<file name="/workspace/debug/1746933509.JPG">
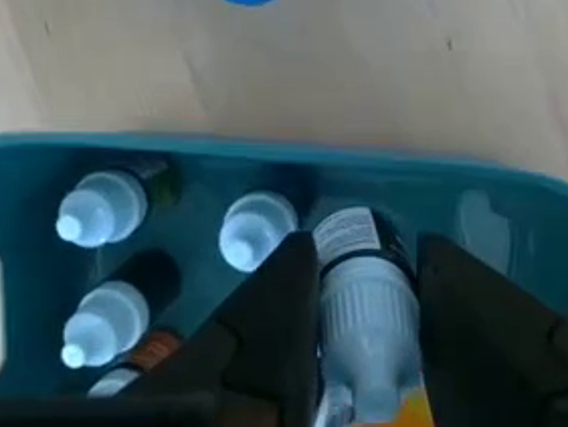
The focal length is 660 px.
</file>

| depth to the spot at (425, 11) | 17.2 cm. |
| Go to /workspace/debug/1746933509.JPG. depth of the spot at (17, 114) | 20.2 cm. |
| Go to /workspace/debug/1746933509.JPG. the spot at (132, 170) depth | 17.1 cm. |
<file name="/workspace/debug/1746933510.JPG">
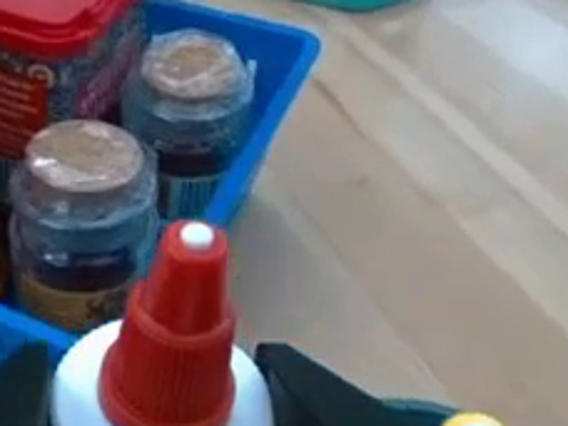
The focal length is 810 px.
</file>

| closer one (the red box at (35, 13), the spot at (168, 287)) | The spot at (168, 287). |
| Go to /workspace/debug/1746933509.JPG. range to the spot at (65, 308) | 18.6 cm. |
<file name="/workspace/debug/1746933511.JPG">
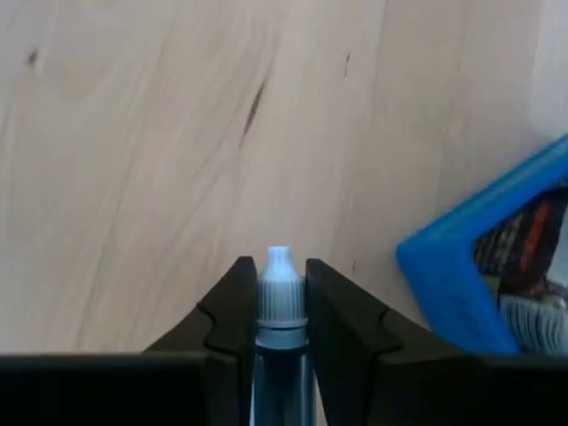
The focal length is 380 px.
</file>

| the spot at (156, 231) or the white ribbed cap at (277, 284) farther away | The spot at (156, 231). |
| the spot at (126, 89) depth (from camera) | 14.8 cm. |
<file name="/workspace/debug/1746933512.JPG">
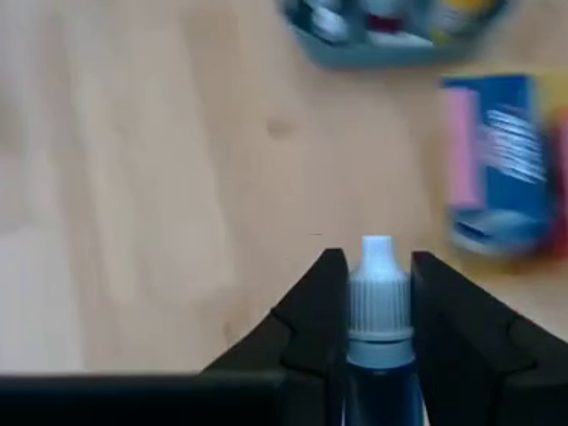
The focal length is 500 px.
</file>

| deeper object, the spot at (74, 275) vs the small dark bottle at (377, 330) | The spot at (74, 275). |
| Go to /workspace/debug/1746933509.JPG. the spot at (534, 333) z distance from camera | 7.1 cm. |
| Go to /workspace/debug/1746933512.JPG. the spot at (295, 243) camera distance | 35.3 cm. |
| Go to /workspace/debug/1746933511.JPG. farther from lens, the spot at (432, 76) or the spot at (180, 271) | The spot at (432, 76). |
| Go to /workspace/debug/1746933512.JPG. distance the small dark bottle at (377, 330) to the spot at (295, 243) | 25.9 cm. |
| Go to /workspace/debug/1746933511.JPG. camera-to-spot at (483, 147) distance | 20.6 cm. |
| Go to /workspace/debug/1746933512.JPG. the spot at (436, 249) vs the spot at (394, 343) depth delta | 24.2 cm. |
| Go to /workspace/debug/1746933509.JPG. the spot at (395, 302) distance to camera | 9.5 cm. |
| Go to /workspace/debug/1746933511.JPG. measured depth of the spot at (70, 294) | 13.6 cm. |
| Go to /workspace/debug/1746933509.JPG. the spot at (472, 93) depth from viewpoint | 17.6 cm. |
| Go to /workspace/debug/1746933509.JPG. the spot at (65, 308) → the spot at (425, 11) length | 12.8 cm. |
